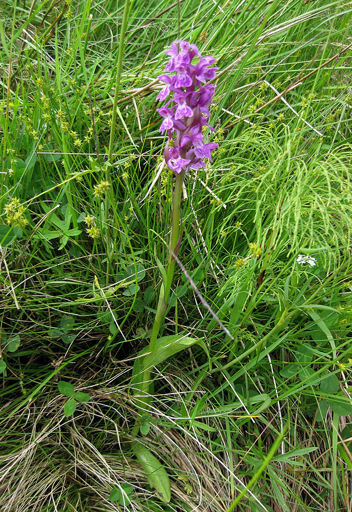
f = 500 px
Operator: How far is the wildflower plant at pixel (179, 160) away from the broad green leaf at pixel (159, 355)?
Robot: 13.1 centimeters
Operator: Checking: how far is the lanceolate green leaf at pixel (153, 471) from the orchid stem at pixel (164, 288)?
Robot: 12.5 centimeters
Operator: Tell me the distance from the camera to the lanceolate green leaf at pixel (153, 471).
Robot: 33.8 centimeters
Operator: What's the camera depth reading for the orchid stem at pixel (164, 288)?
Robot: 32.3 centimeters
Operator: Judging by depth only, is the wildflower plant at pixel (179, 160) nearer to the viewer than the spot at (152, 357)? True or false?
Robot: true
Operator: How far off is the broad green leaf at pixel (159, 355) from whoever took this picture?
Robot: 33.6 centimeters
